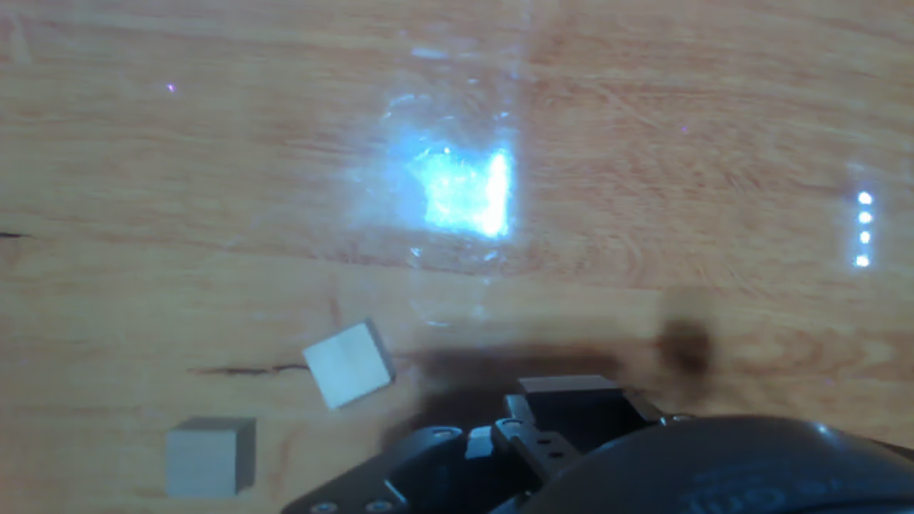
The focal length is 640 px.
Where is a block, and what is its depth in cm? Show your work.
Position in the image: (210, 443)
Edges: (167, 457), (254, 457)
Span in the image = 254 - 167 = 87 px
Actual span: about 3.8 cm
Depth = focal length * actual span / span in the image = 640 * 3.8 / 87 = 28.0 cm
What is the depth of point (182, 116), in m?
0.310
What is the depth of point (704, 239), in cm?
32.0
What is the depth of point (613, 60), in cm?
31.6
